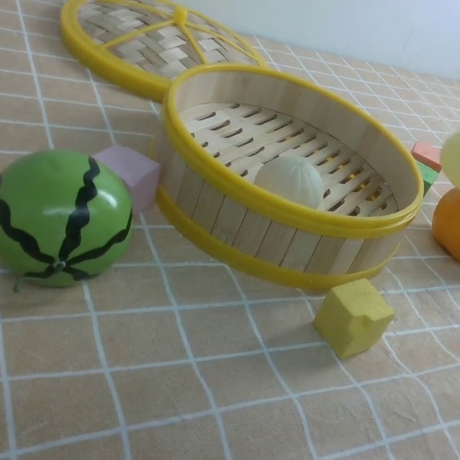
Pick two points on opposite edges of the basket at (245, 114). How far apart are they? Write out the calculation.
True size ≈ 18.9 cm
Edge pixels: (163, 127), (401, 232)
Size in the image = √((401 - 163)² + (232 - 127)²) = 260 px
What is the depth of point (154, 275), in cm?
37.3
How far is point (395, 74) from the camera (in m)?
0.93
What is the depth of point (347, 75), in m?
0.83
